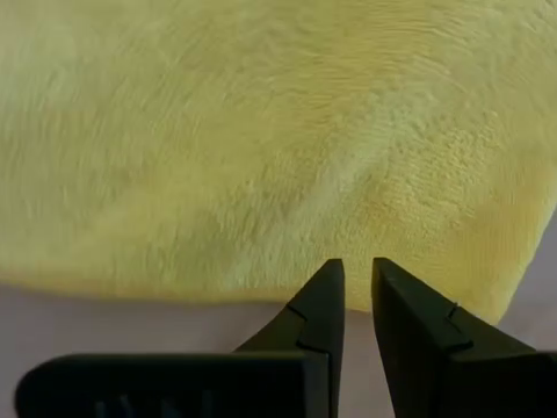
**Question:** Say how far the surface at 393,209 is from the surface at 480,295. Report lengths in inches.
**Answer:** Around 2.3 inches, point to point.

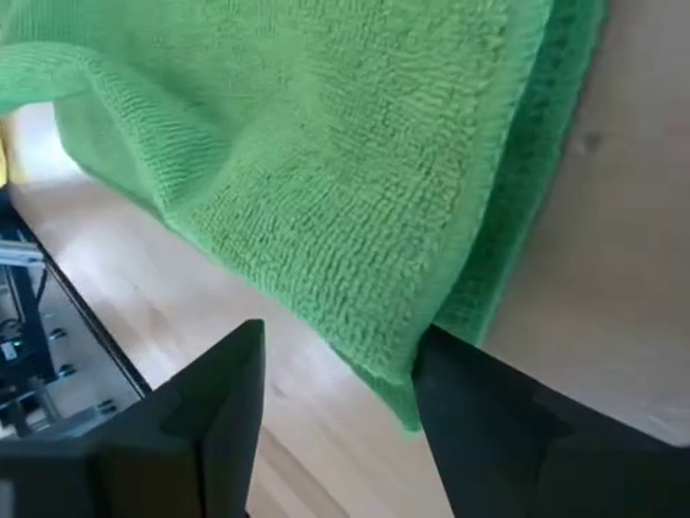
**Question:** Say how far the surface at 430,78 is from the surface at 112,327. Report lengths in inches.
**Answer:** Around 13.8 inches, point to point.

